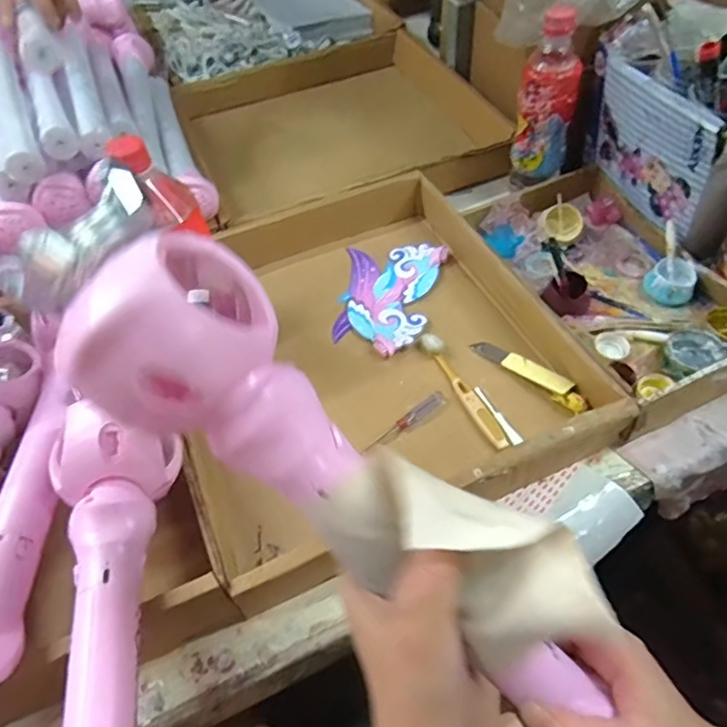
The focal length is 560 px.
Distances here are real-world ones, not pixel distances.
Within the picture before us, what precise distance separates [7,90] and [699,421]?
0.749 metres

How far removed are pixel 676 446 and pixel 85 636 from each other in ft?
1.521

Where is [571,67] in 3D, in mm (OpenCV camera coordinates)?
(208, -297, 558)

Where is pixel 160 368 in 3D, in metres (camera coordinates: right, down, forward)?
(-0.077, 0.002, 0.210)

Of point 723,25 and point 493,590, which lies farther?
point 723,25

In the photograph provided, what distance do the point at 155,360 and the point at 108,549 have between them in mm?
205

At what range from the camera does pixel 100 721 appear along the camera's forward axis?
0.298 meters

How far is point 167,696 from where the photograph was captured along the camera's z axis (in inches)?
15.19

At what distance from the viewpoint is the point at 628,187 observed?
0.609 meters

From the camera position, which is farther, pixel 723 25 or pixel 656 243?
pixel 656 243

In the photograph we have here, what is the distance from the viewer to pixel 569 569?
242 millimetres

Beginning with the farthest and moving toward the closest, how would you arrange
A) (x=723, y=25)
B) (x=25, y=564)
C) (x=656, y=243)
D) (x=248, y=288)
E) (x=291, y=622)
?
(x=656, y=243)
(x=723, y=25)
(x=291, y=622)
(x=25, y=564)
(x=248, y=288)

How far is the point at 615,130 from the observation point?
1.927 ft

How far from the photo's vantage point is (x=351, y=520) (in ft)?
0.831

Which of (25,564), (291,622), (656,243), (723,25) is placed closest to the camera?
(25,564)

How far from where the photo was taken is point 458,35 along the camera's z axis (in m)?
0.753

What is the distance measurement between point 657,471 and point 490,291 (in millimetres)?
244

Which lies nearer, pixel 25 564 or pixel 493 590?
pixel 493 590

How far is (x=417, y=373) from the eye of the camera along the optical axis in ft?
1.753

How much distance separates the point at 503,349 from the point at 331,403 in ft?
0.585

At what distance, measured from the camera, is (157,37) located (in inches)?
37.62

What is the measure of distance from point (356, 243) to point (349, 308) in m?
0.112

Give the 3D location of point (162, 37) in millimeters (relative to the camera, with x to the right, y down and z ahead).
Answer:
(-351, -568, 968)
